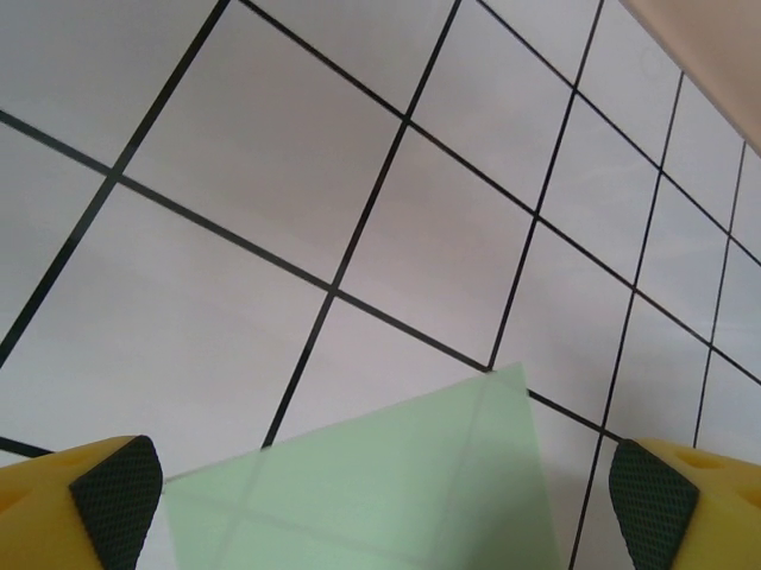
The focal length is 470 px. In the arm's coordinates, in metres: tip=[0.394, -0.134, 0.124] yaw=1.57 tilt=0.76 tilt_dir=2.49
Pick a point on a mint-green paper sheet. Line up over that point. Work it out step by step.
Mint-green paper sheet: at (429, 483)
Spot straight below the gripper: (243, 401)
Error right in the image ≈ 0.092 m
Error up in the image ≈ -0.045 m
Image right, in the arm's axes = (cos(yaw), sin(yaw)) = (cos(1.57), sin(1.57)) = (0.001, 1.000)
Image up, in the arm's axes = (-sin(yaw), cos(yaw)) = (-1.000, 0.001)
Move = error right × image right + error up × image up = 0.092 × (0.001, 1.000) + (-0.045) × (-1.000, 0.001) = (0.045, 0.092) m
Target = tip + move = (0.394, -0.134) + (0.045, 0.092) = (0.439, -0.042) m
Distance to move = √(0.045² + 0.092²) = 0.102 m
Lined up before moving (within 0.02 m)? 0.102 ≥ 0.02, so no
